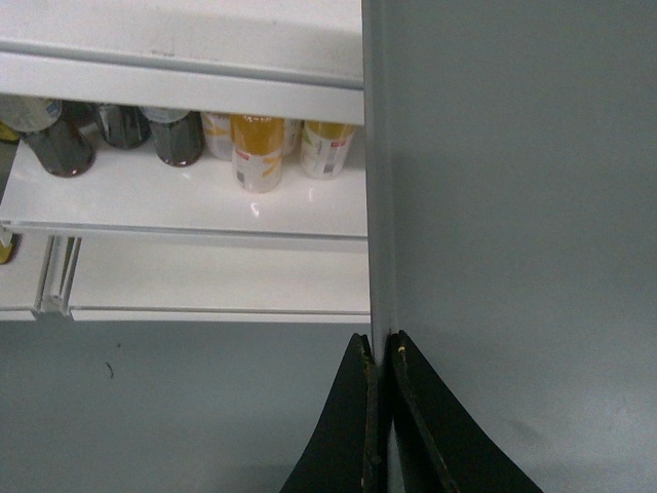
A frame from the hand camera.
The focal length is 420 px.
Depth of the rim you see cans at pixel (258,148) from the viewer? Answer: About 18.8 inches.
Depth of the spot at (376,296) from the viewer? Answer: About 3.6 inches.
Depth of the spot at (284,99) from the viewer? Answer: About 11.6 inches.
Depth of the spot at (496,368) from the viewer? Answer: About 4.2 inches.
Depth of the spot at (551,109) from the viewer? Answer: About 5.1 inches.
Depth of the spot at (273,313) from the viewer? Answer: About 31.0 inches.
